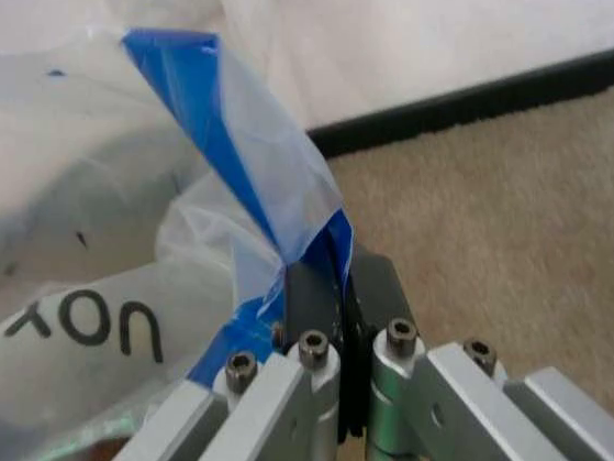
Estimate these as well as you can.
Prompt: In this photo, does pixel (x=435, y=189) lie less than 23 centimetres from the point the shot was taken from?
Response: no

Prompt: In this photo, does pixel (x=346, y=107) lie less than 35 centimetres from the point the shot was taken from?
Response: no

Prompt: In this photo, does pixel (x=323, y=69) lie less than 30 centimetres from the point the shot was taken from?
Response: no

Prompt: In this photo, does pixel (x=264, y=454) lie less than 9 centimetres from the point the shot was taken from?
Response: yes

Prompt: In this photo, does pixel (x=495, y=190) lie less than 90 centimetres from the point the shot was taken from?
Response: yes

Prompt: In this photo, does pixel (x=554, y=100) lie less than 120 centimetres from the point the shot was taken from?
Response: yes

